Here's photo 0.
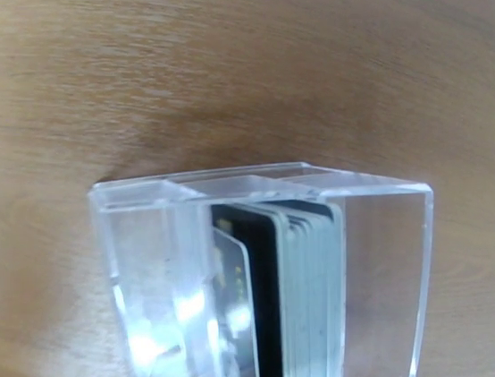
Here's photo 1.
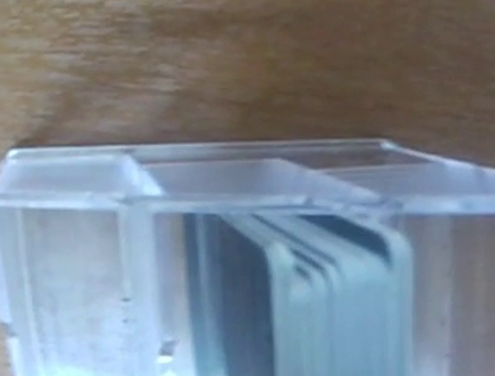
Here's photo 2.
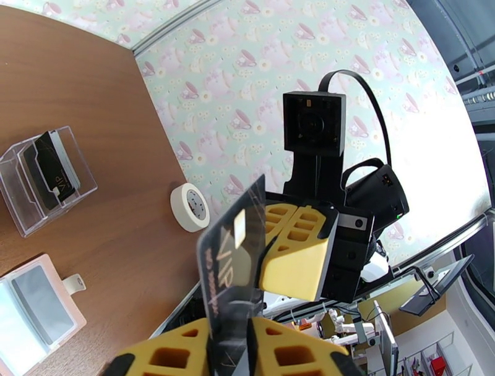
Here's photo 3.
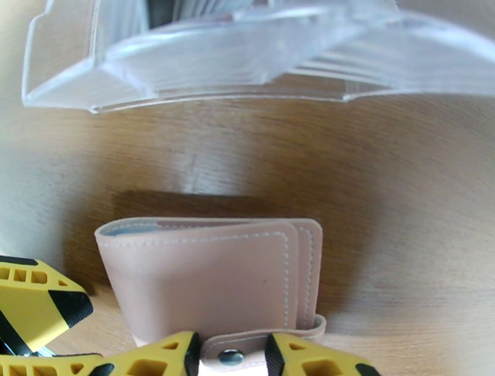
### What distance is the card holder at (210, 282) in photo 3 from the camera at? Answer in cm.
7.8 cm.

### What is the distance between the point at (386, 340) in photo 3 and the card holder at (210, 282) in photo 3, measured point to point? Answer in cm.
8.7 cm.

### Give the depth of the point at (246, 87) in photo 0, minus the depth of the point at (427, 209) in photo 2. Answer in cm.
-44.4 cm.

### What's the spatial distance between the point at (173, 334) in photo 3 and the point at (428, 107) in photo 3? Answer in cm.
11.7 cm.

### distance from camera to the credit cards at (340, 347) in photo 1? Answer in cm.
7.6 cm.

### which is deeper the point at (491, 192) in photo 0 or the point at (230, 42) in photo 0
The point at (491, 192) in photo 0.

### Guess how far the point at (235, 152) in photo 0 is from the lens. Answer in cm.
15.6 cm.

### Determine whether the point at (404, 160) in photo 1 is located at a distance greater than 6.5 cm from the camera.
Yes.

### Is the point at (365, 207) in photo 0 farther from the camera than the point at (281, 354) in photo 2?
Yes.

